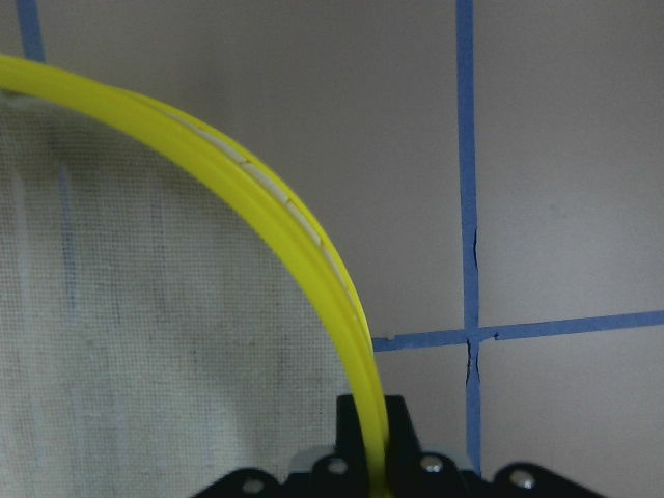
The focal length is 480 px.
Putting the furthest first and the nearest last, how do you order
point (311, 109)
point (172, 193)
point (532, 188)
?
point (532, 188), point (311, 109), point (172, 193)

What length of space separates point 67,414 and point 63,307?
0.140 ft

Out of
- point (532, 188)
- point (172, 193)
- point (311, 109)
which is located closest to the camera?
point (172, 193)

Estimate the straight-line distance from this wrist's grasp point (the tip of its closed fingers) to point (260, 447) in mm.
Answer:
49

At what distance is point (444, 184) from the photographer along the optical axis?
28.8 centimetres

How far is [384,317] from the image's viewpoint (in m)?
0.30

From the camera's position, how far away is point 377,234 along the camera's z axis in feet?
0.95

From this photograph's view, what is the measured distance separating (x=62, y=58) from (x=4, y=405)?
177 millimetres

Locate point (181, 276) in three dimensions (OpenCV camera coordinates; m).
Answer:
(-0.056, 0.011, 0.170)

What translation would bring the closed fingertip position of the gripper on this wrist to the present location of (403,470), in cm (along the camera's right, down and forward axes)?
(0.4, -0.7, -4.6)

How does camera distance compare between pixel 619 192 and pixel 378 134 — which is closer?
pixel 378 134

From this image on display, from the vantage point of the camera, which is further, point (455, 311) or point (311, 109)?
point (455, 311)

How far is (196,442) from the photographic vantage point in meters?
0.18

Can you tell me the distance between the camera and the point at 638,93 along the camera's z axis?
29.2cm

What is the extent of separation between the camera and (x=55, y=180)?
163mm

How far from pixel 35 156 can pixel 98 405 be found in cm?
9.3

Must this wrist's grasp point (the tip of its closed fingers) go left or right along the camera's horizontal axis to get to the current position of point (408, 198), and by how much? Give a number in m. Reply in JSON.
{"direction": "right", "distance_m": 0.031}

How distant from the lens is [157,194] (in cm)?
16.3

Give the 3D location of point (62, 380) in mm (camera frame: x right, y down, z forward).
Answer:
(-103, 50, 178)

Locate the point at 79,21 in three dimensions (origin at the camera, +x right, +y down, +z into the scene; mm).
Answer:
(-136, -118, 251)

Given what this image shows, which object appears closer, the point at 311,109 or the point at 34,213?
the point at 34,213

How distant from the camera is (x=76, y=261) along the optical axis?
169 millimetres

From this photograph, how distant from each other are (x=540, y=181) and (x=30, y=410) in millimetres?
285

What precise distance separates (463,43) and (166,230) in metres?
0.20

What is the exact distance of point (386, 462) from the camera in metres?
0.13

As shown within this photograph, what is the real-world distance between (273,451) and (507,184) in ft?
0.68

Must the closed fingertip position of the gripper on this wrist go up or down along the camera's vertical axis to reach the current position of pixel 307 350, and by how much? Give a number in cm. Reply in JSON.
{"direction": "up", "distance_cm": 2.3}
